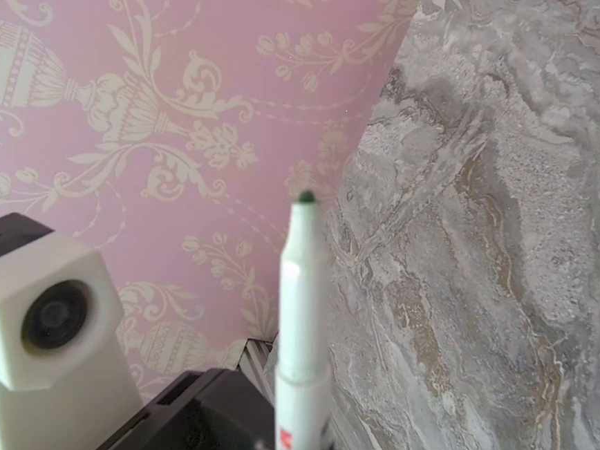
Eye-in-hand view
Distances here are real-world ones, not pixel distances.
- How much distance lies between point (x=511, y=31) and point (x=532, y=131), point to point? A rough figure will do.
- 11 centimetres.
- How much distance lies between point (x=218, y=75) and point (x=578, y=258), point to point? A rough figure will do.
- 43 centimetres.
- How much distance lies between point (x=533, y=139) and point (x=186, y=162), point to point? A rough figure will do.
- 40 centimetres.
- What margin of depth does point (x=186, y=162) have over point (x=532, y=131)? A rough figure will do.
- 21 centimetres.
